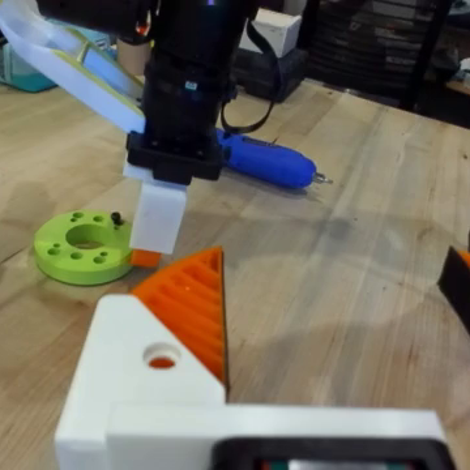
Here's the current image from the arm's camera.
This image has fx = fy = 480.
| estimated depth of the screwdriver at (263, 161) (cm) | 57.1 |
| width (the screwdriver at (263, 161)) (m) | 0.044 |
